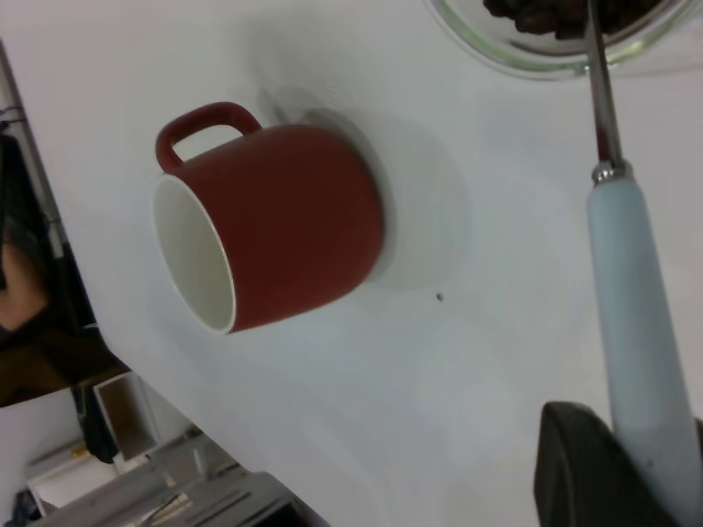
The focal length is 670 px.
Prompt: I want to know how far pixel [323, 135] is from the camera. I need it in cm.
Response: 32.4

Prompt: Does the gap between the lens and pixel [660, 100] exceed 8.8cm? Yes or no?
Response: yes

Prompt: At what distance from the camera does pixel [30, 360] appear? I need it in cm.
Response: 200.3

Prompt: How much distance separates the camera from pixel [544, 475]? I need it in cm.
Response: 12.3

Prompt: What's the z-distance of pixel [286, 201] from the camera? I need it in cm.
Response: 29.3

